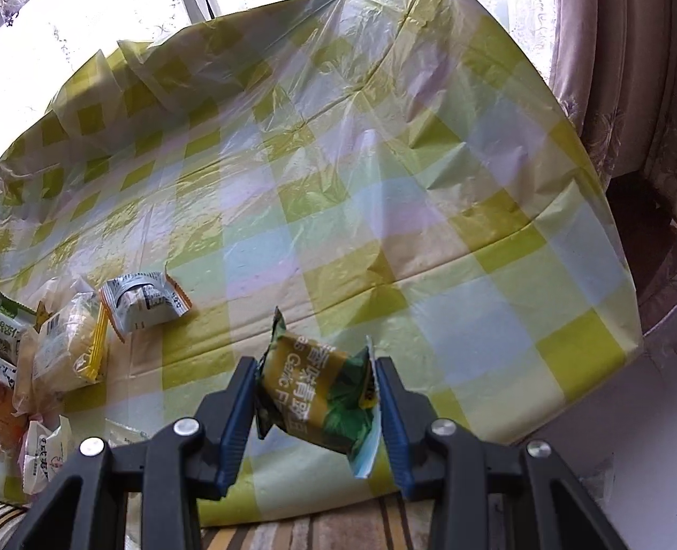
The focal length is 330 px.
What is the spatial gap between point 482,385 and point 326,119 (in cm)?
31.1

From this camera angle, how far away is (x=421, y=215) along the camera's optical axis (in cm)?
23.7

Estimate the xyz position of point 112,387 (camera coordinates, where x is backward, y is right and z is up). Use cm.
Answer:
(-19.0, -16.6, -8.3)

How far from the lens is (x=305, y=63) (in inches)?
15.62

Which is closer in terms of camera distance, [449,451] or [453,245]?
[449,451]

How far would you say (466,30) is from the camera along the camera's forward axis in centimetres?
21.7

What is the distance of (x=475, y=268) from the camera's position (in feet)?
0.662

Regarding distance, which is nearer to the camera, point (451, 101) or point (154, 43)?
point (451, 101)

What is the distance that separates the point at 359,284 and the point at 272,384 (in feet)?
0.368

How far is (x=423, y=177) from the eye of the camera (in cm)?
26.0

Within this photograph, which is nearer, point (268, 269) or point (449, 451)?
point (449, 451)

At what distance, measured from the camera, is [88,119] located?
0.422 metres

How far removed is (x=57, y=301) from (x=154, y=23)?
689 millimetres

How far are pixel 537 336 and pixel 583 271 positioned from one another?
0.062 metres

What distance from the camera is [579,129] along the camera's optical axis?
70.6 centimetres

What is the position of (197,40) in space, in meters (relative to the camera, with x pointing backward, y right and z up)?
(-0.419, -0.231, 0.404)

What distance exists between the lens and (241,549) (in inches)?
4.30

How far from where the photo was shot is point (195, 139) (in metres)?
0.431

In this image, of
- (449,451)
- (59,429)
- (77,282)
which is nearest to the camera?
(449,451)

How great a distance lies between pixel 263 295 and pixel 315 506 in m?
0.139

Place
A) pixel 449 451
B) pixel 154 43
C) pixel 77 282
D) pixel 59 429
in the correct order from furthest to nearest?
pixel 154 43 > pixel 77 282 > pixel 59 429 > pixel 449 451

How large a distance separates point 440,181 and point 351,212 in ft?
0.257

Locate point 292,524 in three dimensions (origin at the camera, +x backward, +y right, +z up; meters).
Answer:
(-0.127, -0.021, -0.123)
